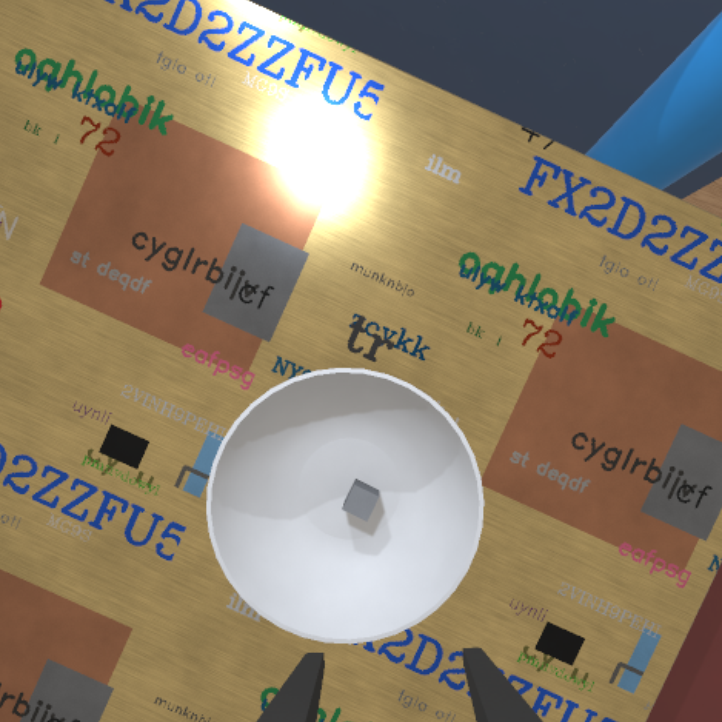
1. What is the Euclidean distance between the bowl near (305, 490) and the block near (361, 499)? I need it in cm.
5 cm
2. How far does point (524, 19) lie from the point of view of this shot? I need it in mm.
561 mm
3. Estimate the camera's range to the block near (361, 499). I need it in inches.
14 in
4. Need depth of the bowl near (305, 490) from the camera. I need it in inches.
14 in
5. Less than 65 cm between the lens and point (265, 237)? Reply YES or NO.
YES
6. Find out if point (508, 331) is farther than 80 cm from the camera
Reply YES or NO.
NO
